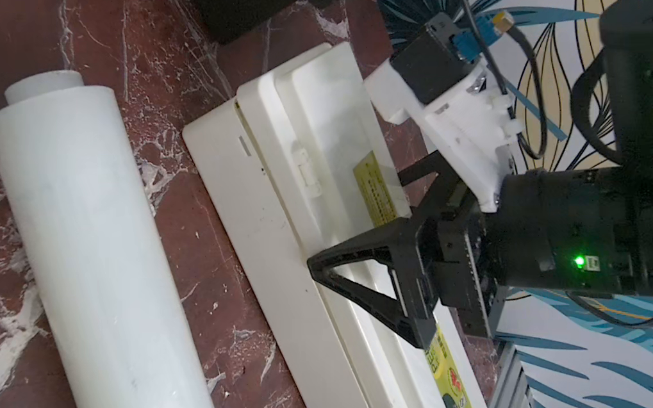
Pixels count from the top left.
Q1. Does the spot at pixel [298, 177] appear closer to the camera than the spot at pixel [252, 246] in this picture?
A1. yes

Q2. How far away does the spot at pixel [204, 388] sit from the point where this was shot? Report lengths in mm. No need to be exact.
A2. 234 mm, roughly.

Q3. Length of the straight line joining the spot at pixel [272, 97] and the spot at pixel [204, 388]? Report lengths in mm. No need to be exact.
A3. Best guess: 164 mm.

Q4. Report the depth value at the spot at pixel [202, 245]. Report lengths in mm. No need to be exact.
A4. That's 311 mm.

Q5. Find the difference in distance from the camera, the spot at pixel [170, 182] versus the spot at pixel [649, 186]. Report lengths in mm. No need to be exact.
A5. 72 mm, approximately.

